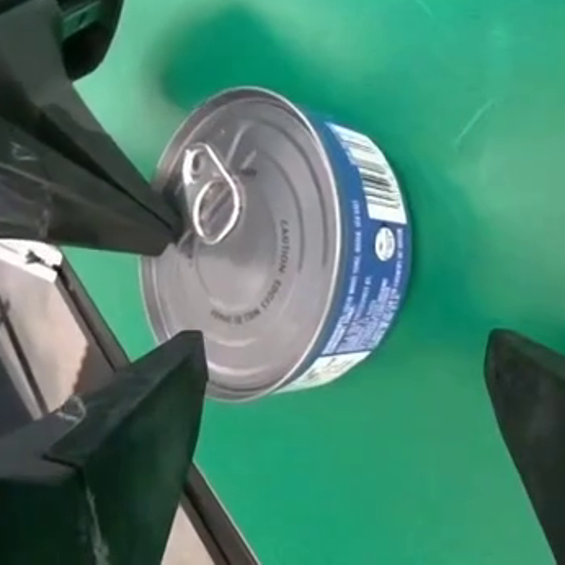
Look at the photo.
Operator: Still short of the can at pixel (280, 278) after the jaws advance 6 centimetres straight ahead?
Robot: no
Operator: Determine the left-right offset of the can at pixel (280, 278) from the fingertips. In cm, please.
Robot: left 1.7 centimetres
